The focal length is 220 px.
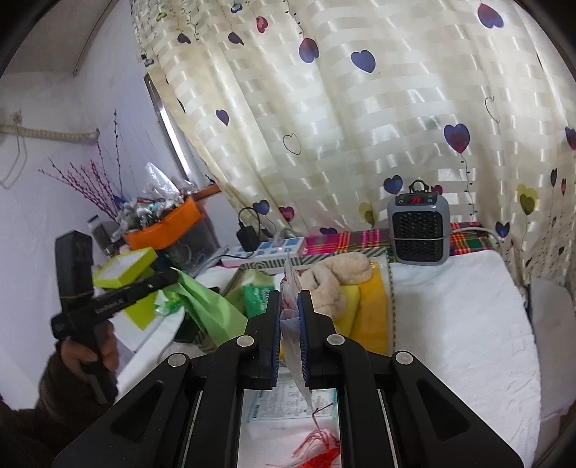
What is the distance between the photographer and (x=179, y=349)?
38.6 cm

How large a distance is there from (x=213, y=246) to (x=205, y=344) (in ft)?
1.643

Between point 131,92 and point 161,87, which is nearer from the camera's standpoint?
point 161,87

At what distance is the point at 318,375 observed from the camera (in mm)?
61

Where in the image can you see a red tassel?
(317, 446)

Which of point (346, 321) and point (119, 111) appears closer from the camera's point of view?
point (346, 321)

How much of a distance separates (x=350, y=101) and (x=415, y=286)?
365 millimetres

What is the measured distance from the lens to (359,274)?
359mm

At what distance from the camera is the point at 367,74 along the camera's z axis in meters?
0.304

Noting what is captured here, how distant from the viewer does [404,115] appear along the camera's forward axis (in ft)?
1.107

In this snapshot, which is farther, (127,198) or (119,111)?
(127,198)

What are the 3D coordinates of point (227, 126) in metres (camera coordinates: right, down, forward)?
(-0.151, -0.293, 0.496)

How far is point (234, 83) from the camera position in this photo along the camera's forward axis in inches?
17.91

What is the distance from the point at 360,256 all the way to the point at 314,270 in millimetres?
93

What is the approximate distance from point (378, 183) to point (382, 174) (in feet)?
0.080

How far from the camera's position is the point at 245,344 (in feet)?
0.232

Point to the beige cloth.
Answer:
(338, 277)

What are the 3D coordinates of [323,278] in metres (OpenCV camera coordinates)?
(0.049, 0.050, 0.293)

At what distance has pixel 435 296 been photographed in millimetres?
283

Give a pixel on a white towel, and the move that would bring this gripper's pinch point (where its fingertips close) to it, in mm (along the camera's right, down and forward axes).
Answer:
(460,317), offset (249, 72, 101)
